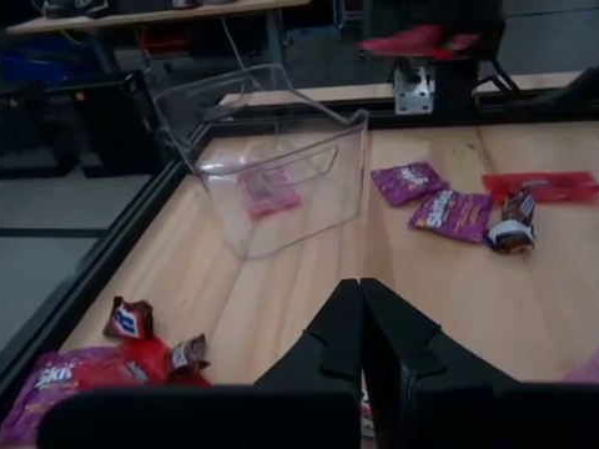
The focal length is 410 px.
### If you subtract the horizontal image position of the purple packet at (408, 181) from that of the red candy packet at (569, 186), measured from the left edge, is the result positive?
yes

### To make the purple packet at (408, 181)'s bounding box enclose the red candy packet at (569, 186) as well, do you extend it on the right or left side?
right

